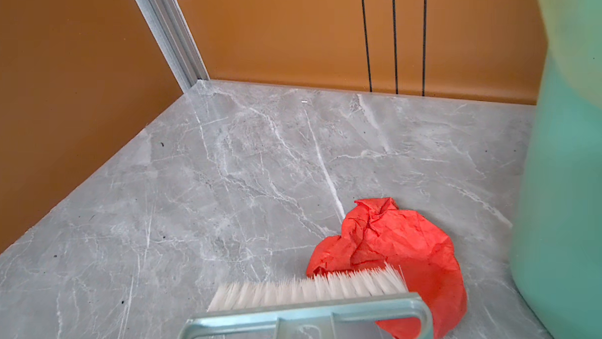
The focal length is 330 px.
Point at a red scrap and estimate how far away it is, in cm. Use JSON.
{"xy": [399, 237], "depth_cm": 26.9}
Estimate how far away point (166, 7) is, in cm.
54.4
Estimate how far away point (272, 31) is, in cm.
49.3
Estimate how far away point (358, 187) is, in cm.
33.2
